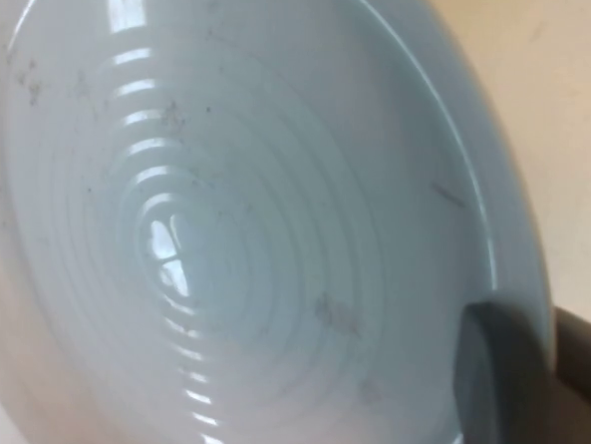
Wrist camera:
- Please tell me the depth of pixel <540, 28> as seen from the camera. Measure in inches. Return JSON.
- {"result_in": 6.9}
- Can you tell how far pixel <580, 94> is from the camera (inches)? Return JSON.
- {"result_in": 6.8}
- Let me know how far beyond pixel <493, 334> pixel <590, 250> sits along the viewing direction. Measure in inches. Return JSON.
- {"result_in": 2.9}
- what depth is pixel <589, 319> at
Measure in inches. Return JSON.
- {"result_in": 7.0}
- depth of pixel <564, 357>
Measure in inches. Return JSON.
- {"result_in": 3.7}
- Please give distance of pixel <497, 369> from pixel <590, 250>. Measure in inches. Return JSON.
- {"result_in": 3.9}
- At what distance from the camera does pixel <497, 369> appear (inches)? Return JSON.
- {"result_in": 3.6}
